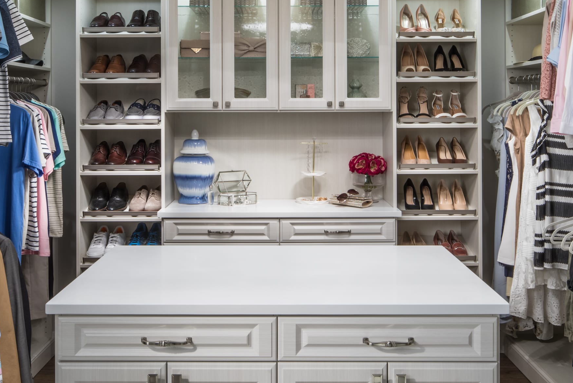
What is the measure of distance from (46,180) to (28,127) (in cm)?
41

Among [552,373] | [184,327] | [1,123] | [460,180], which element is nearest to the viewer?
[184,327]

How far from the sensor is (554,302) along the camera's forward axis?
3.19 m

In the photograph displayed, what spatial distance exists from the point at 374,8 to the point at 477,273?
156cm

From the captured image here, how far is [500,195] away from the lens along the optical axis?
3.63 m

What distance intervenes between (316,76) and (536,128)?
121 cm

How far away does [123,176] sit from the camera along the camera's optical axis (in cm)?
413

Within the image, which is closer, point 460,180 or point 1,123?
point 1,123

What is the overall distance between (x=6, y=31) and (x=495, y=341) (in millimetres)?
2221

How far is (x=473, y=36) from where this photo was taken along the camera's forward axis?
3.91m

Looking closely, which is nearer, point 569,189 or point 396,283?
point 396,283

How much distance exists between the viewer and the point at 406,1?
426 cm

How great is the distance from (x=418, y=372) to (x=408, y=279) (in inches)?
12.9

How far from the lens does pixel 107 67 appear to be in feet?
13.0

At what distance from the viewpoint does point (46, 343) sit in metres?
3.96

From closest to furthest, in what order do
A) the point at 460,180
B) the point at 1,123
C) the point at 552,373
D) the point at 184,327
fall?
the point at 184,327
the point at 1,123
the point at 552,373
the point at 460,180

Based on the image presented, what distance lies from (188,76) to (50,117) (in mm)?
769

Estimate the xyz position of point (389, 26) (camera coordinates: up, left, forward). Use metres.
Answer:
(0.90, -0.56, 3.87)

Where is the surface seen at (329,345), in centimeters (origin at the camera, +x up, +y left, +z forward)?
(-39, -11, 175)

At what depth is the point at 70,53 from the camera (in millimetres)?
4206

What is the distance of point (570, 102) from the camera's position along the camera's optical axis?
9.00ft

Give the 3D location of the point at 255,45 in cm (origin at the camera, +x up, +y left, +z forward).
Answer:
(79, 17, 388)

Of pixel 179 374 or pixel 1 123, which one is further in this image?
pixel 1 123
